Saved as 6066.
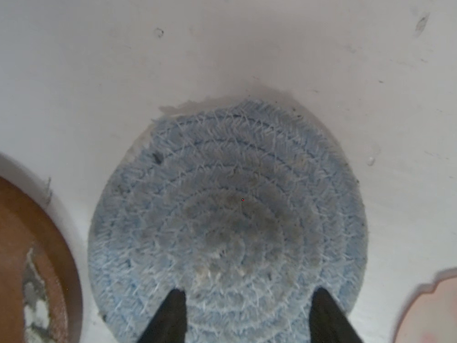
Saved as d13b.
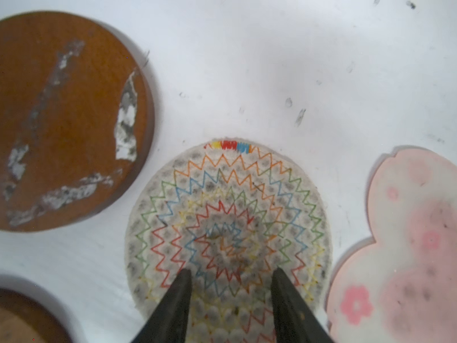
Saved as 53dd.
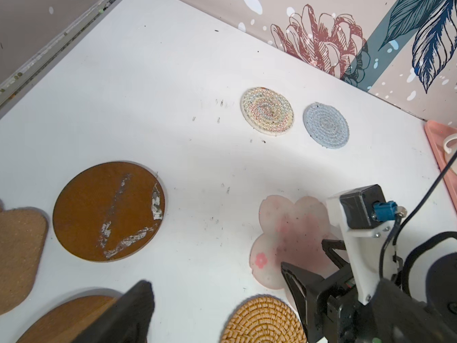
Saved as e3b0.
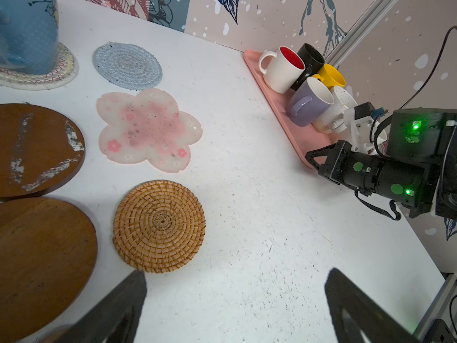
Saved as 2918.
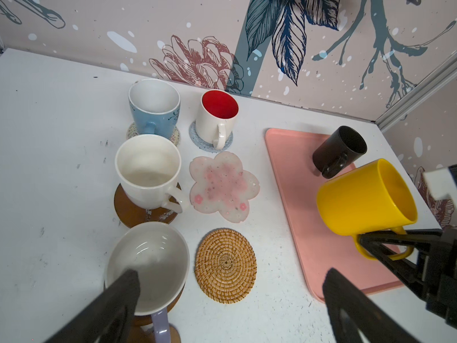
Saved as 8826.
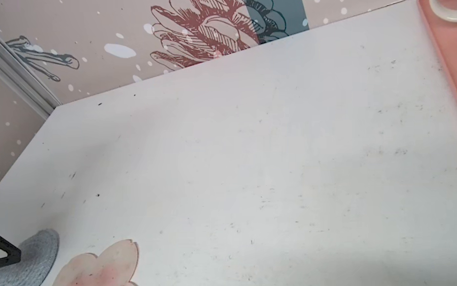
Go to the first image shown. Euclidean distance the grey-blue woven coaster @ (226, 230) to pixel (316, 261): 3.8 centimetres
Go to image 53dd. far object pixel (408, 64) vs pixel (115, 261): pixel (408, 64)
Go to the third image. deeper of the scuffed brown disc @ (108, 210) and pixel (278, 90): pixel (278, 90)
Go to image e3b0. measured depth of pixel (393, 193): 26.9 centimetres
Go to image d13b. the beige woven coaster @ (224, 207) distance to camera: 10.4 centimetres
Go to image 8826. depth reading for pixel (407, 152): 28.4 centimetres
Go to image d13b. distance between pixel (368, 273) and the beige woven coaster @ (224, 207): 8.6 centimetres
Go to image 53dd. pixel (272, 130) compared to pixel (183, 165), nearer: pixel (183, 165)
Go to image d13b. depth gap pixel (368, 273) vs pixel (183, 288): 2.5 centimetres
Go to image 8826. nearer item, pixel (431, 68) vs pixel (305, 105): pixel (431, 68)
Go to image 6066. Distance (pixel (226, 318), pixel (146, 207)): 5.3 centimetres
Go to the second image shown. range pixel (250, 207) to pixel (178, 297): 5.1 centimetres
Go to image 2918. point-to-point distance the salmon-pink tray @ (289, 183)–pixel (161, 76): 44.2 centimetres
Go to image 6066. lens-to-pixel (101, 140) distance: 11.9 centimetres
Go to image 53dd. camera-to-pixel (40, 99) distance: 33.5 centimetres
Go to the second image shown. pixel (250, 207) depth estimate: 10.6 centimetres
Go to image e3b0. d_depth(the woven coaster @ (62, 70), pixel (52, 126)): 4.6 centimetres
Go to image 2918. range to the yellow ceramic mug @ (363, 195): 24.1 centimetres
